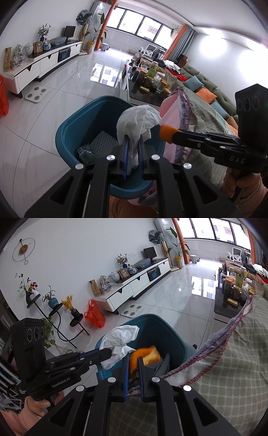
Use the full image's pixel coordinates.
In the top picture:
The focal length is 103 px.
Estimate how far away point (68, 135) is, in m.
0.177
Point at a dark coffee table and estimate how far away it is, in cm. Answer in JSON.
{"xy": [134, 94], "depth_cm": 92.5}
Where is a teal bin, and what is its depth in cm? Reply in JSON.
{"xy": [70, 127], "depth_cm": 18.0}
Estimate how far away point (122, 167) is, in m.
0.069
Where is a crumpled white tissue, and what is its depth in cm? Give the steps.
Location: (137, 120)
Endpoints: (117, 123), (148, 139)
Size in the image = sqrt((148 - 117)^2 + (139 - 123)^2) = 35 px
Physical size ≈ 4.6 cm
Depth = focal length * physical size / size in the image = 103 * 4.6 / 35 = 13.5 cm
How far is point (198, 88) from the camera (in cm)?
200.5
